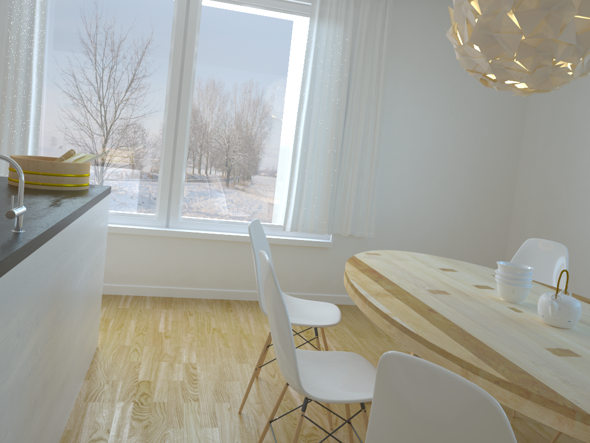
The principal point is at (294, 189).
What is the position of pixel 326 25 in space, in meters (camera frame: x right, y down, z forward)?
(0.25, -1.31, 4.08)

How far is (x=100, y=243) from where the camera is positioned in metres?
2.71

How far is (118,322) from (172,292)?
70 cm

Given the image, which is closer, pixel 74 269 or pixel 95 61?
pixel 74 269

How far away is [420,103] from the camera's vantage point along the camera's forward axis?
4.41 m

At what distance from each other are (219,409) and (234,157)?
2189 millimetres

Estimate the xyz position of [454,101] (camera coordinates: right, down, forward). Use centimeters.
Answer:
(140, -77, 447)

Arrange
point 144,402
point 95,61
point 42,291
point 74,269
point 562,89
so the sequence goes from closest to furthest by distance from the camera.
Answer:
1. point 42,291
2. point 74,269
3. point 144,402
4. point 95,61
5. point 562,89

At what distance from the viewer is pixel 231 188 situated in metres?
4.21

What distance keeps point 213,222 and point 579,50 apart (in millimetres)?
3020

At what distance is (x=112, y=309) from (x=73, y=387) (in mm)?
1414

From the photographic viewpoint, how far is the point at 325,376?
6.22 feet

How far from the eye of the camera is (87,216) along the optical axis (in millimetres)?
2215

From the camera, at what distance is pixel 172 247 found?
4.06 metres

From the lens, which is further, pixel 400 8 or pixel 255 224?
pixel 400 8

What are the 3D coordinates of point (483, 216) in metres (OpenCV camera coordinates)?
(1.72, 0.25, 4.64)

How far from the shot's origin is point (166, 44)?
3992 millimetres

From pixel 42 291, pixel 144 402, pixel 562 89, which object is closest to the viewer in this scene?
pixel 42 291

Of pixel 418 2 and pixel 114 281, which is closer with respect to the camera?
pixel 114 281

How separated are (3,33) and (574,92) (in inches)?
171

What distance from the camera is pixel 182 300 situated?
4.04 metres

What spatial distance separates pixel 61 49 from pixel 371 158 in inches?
101

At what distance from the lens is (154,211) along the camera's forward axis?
409cm
